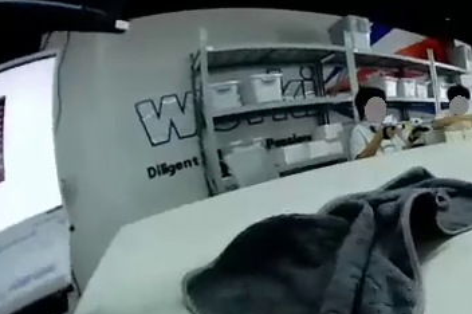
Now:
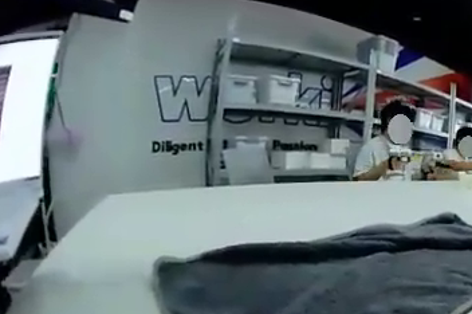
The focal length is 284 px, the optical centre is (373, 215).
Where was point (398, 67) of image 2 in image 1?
[373, 43]
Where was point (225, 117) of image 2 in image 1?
[216, 126]
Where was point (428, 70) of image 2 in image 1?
[402, 40]
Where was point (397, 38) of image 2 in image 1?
[366, 15]
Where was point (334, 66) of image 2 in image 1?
[310, 54]
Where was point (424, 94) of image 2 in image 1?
[403, 64]
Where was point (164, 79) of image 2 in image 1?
[145, 105]
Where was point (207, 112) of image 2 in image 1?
[195, 126]
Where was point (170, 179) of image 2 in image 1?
[174, 200]
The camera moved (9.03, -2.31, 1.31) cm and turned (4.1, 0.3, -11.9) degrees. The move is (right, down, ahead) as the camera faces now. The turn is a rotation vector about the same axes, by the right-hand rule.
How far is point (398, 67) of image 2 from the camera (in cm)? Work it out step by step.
Match in image 1: (373, 43)
Lens distortion: too large to triangulate
Depth by eye ≈ 369.8 cm
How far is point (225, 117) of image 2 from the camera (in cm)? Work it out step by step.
Match in image 1: (216, 126)
Lens distortion: too large to triangulate
Depth by eye ≈ 223.1 cm
